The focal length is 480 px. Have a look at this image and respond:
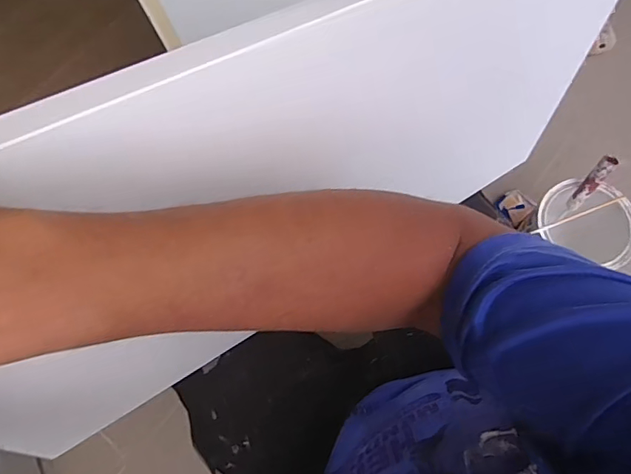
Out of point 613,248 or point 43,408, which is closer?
point 43,408

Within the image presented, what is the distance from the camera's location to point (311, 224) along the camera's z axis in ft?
0.819

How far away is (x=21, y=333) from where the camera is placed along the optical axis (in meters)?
0.187

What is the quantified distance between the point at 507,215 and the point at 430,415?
672 millimetres

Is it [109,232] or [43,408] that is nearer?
[109,232]

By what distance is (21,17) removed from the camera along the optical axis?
1.254 m

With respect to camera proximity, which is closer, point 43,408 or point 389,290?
point 389,290

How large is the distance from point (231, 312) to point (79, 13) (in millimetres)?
1297

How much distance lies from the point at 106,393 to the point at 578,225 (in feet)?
2.570

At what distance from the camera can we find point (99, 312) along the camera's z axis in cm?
19.8

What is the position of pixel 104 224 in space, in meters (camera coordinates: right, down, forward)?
(-0.086, -0.006, 0.208)

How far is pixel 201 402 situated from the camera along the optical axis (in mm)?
547

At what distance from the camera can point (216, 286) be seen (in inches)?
8.92

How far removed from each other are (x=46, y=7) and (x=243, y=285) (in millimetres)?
1358

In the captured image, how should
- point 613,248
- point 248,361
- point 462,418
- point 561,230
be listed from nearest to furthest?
point 462,418 → point 248,361 → point 613,248 → point 561,230

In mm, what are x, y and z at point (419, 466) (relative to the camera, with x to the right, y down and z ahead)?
(76, 165, 342)

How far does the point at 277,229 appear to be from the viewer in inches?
9.55

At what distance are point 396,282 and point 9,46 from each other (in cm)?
131.6

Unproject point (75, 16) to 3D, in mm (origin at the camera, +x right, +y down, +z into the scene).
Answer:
(-592, -552, 1252)

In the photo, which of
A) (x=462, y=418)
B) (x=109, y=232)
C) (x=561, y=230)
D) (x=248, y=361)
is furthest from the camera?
(x=561, y=230)

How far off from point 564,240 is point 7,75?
1279mm

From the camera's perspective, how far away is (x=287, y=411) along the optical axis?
550mm

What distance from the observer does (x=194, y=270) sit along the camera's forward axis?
0.221 m
